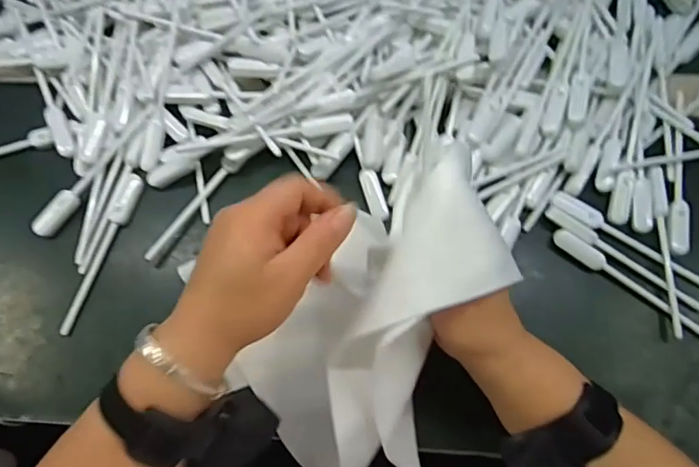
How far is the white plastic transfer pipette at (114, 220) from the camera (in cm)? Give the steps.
Edges: (136, 175), (62, 334)
Actual size ≈ 14.5 cm
Apparent size = √((136 − 62)² + (334 − 175)²) = 175 px
Focal length ≈ 530 px
Distance from the camera = focal length × actual size ÷ apparent size = 530 × 14.5 ÷ 175 = 43.9 cm
